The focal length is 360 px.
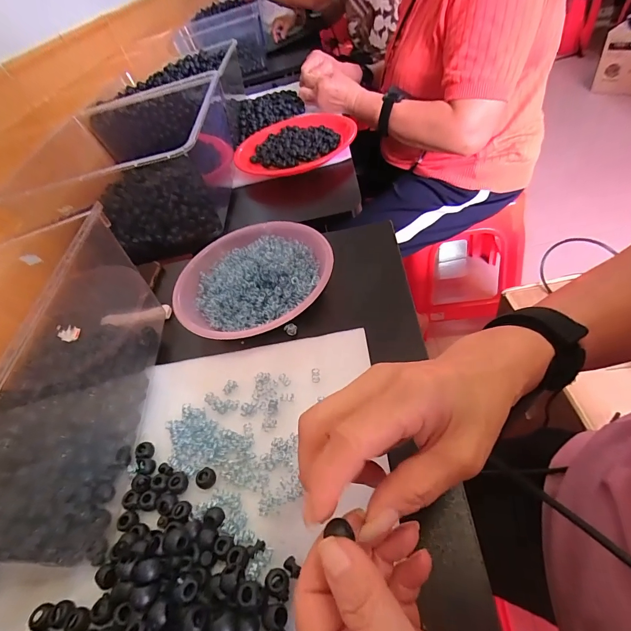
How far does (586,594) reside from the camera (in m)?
0.271

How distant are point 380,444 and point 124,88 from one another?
107.8 centimetres

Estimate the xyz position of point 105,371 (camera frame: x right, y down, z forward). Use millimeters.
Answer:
(-228, 60, 386)

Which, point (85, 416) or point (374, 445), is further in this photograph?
point (85, 416)

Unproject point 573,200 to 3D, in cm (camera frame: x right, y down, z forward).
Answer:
(113.9, -50.6, 156.5)

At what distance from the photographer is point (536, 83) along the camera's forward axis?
71.7 centimetres

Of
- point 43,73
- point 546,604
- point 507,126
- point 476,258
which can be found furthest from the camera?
point 476,258

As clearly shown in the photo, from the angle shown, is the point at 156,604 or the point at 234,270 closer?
the point at 156,604

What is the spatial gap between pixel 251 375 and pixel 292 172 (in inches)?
15.66

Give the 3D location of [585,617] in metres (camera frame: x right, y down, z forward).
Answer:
(0.201, 0.225, 0.264)

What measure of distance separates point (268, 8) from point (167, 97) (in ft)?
3.713

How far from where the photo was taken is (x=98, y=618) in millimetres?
240

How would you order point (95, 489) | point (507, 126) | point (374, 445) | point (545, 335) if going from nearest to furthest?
point (374, 445) < point (545, 335) < point (95, 489) < point (507, 126)

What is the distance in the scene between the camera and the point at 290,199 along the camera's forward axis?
628 millimetres

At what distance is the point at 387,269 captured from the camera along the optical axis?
1.631 feet

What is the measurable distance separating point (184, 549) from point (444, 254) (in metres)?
1.410

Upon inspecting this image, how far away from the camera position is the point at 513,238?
3.281 ft

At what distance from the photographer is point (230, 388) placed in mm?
346

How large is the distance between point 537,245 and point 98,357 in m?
1.692

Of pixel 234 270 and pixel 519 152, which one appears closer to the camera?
pixel 234 270

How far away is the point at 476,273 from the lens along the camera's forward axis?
1.411 metres

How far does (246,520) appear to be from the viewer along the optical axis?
0.266 meters

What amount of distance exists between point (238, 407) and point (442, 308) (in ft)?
3.142
